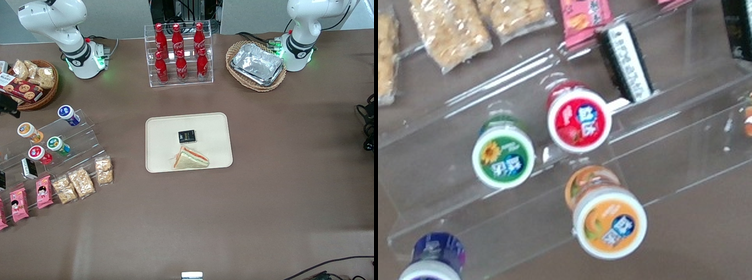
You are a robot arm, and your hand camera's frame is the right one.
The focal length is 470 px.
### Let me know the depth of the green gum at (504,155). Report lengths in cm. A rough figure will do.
The green gum at (504,155) sits about 42 cm away.

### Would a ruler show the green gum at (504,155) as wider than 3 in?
no

